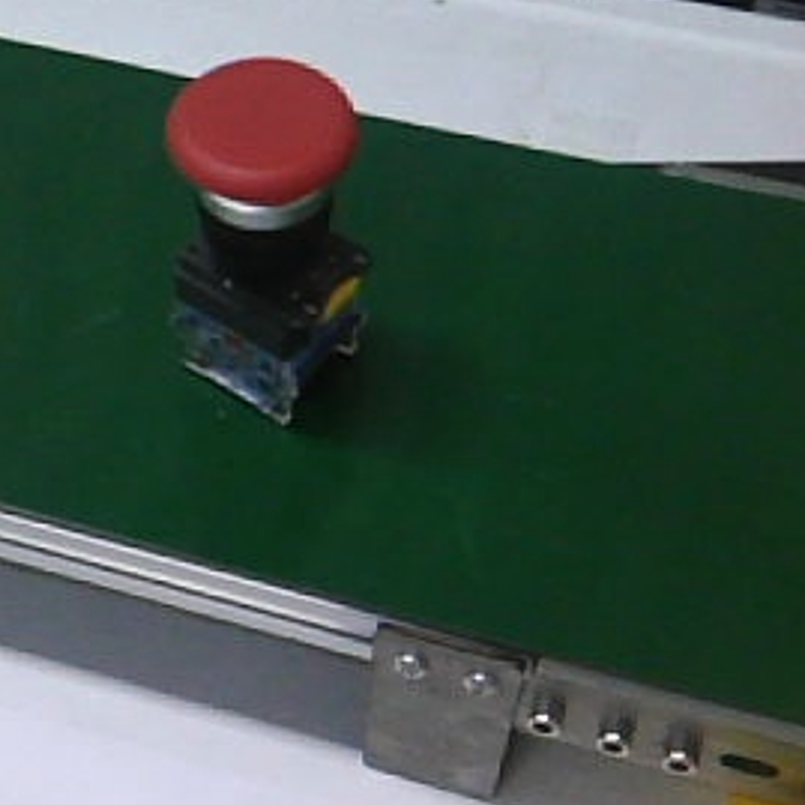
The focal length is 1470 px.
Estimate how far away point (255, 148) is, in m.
0.293
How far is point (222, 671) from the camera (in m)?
0.390
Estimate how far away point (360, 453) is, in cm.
33.9
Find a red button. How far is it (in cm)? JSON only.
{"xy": [264, 130], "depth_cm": 29.6}
